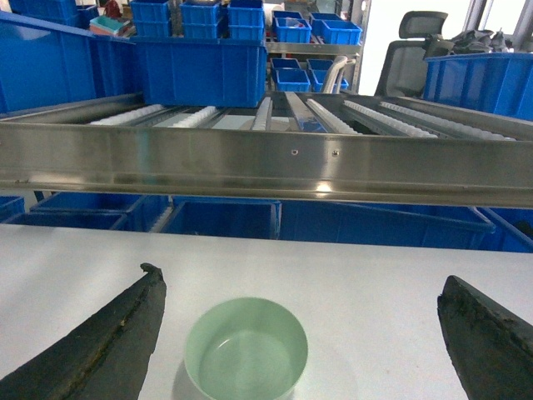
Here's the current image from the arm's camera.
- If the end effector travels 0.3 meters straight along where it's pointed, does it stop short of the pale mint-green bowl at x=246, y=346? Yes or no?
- No
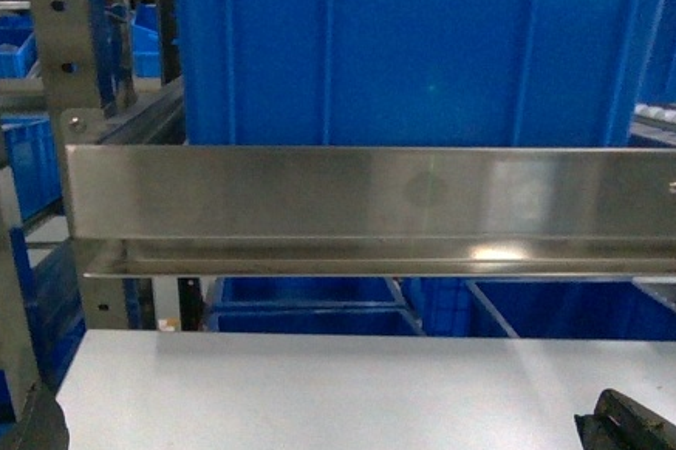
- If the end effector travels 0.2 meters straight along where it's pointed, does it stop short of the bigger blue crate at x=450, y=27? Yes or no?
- Yes
